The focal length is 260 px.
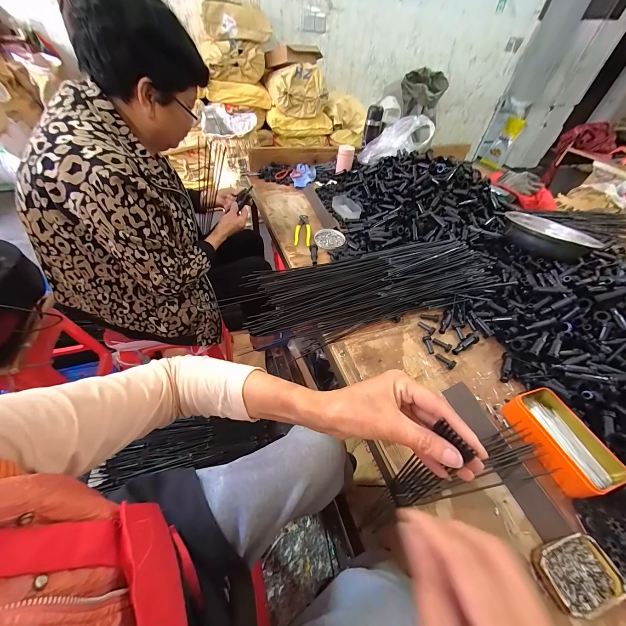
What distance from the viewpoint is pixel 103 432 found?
9.93 inches

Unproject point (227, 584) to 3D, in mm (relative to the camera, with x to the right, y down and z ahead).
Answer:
(-129, 412, 401)

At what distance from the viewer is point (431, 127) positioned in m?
0.95

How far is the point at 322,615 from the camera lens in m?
0.39

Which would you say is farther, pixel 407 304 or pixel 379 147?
pixel 379 147

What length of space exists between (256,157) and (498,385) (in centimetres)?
110.4

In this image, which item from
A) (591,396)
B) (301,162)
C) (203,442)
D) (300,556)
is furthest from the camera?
(301,162)

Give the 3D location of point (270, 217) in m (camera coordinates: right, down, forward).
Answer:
(-0.139, -0.308, 0.854)

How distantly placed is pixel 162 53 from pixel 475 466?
815 mm

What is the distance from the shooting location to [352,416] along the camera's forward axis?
0.793 feet

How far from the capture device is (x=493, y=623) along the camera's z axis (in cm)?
13.5

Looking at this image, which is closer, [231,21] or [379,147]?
[379,147]

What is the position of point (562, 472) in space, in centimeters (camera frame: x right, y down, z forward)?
(36.3, 23.3, 38.6)

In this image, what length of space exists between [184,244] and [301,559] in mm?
1023

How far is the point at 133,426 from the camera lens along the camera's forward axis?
11.30 inches

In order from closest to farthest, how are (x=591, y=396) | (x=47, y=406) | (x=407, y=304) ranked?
(x=47, y=406) → (x=591, y=396) → (x=407, y=304)

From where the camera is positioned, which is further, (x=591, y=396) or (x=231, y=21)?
(x=231, y=21)

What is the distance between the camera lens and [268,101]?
1809 millimetres

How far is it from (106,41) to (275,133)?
160.7 cm

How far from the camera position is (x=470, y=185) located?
0.81 m

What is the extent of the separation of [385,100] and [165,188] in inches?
89.26

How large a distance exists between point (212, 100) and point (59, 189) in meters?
1.75

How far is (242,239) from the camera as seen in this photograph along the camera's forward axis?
3.402ft
